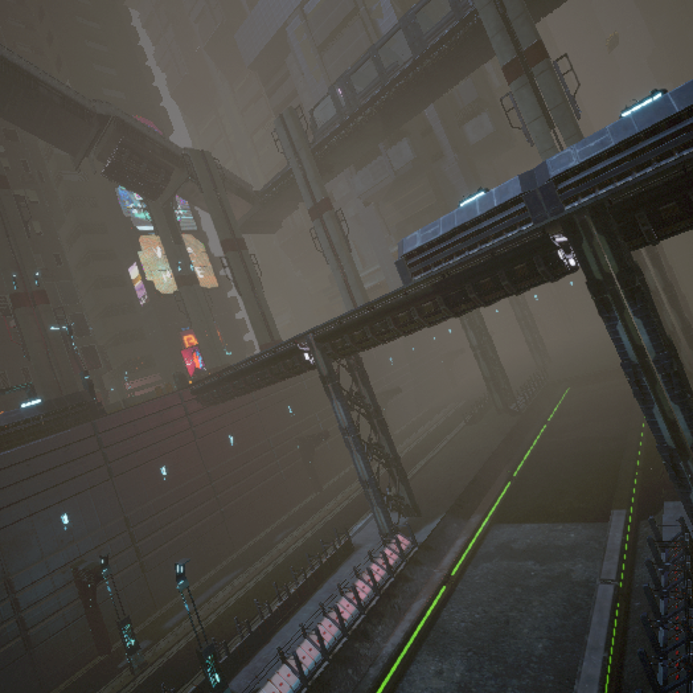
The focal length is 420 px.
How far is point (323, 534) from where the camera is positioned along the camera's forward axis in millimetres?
27508

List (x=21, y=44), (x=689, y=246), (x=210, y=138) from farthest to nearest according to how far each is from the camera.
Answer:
(x=210, y=138), (x=689, y=246), (x=21, y=44)

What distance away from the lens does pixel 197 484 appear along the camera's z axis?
2919cm

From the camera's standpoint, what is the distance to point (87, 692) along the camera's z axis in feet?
64.8

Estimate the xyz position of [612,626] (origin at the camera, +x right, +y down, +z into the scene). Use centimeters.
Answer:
(818, 860, 1400)

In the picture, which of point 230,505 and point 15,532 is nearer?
point 15,532

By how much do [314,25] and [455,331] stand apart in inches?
1750

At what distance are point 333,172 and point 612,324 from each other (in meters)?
30.1

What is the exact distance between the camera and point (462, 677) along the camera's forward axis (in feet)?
48.9

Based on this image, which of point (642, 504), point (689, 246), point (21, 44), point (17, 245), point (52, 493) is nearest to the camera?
point (642, 504)

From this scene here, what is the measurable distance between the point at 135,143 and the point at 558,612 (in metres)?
38.6

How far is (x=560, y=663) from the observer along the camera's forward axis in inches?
559

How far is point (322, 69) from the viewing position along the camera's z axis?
45.7m

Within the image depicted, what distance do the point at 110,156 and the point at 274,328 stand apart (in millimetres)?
18915

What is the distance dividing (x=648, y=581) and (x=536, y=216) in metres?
13.3

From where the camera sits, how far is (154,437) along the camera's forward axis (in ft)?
91.3

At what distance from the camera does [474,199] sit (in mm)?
17225

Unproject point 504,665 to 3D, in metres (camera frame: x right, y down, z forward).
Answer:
(5.15, 10.49, 14.79)

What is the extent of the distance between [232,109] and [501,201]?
72.1 m

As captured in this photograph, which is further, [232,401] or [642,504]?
[232,401]

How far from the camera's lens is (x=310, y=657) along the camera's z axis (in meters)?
16.1

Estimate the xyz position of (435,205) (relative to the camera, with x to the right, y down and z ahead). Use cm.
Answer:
(887, -1433, 4263)

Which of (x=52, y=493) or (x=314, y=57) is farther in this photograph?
(x=314, y=57)
